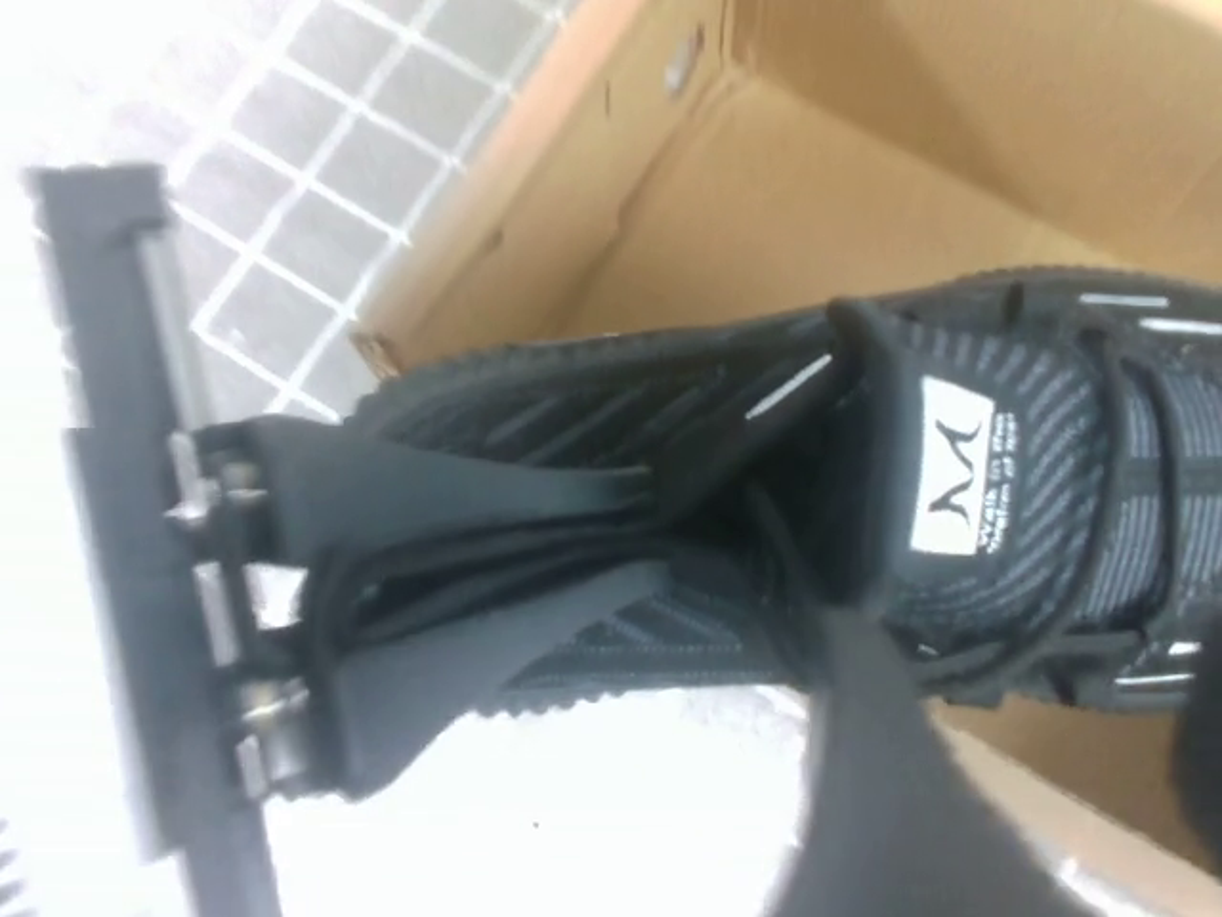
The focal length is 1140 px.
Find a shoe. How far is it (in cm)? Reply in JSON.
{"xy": [986, 453], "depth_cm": 17.9}
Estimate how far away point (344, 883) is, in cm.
41.4
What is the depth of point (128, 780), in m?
0.149
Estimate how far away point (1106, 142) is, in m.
0.378
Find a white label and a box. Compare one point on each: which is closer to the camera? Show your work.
White label: at (957, 415), depth: about 17.7 cm
Box: at (707, 161), depth: about 45.9 cm
Compare the depths: 17.7 < 45.9
Closer: white label
